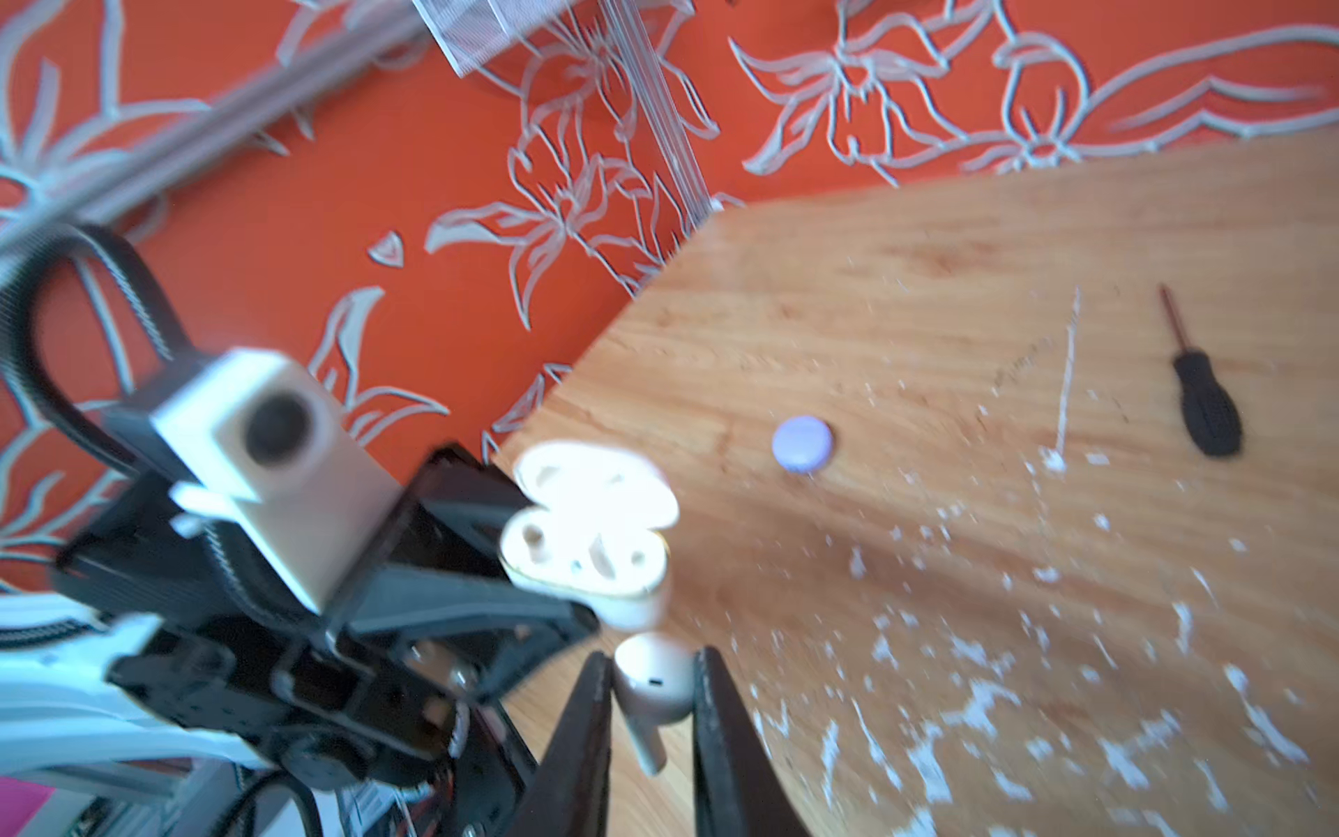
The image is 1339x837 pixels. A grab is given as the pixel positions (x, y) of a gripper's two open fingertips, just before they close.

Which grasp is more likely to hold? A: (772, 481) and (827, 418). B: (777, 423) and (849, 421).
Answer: A

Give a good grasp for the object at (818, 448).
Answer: [[766, 467], [845, 436]]

